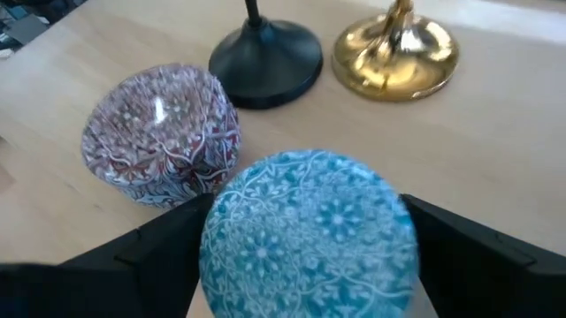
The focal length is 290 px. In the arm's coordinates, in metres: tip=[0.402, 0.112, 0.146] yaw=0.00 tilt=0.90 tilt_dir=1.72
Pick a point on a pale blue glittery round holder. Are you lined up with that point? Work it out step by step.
Pale blue glittery round holder: pixel (309, 233)
Going straight down, the gripper lands at: (309, 205)
Gap right in the picture ~ 0.002 m
Gap up in the picture ~ -0.018 m
Picture right, in the arm's axes = (cos(yaw), sin(yaw)) = (cos(0.00), sin(0.00)) = (1.000, 0.000)
Picture up, in the arm's axes = (-sin(yaw), cos(yaw)) = (0.000, 1.000)
Move = gap right * picture right + gap up * picture up = 0.002 * (1.000, 0.000) + (-0.018) * (0.000, 1.000) = (0.002, -0.018) m
Target = tip + move = (0.402, 0.112) + (0.002, -0.018) = (0.404, 0.094) m
Length of the move = sqrt(0.002**2 + (-0.018)**2) = 0.018 m
Lined up (within 0.02 m)? 0.018 < 0.02, so yes
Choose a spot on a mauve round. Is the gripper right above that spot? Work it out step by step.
Mauve round: pixel (164, 132)
Going straight down, the gripper lands at: (309, 205)
Gap right in the picture ~ -0.052 m
Gap up in the picture ~ 0.024 m
Picture right, in the arm's axes = (cos(yaw), sin(yaw)) = (cos(0.00), sin(0.00)) = (1.000, 0.000)
Picture up, in the arm's axes = (-sin(yaw), cos(yaw)) = (0.000, 1.000)
Move = gap right * picture right + gap up * picture up = -0.052 * (1.000, 0.000) + 0.024 * (0.000, 1.000) = (-0.052, 0.024) m
Target = tip + move = (0.402, 0.112) + (-0.052, 0.024) = (0.350, 0.136) m
Length of the move = sqrt((-0.052)**2 + 0.024**2) = 0.057 m
Lined up (within 0.02 m)? 0.057 >= 0.02, so no
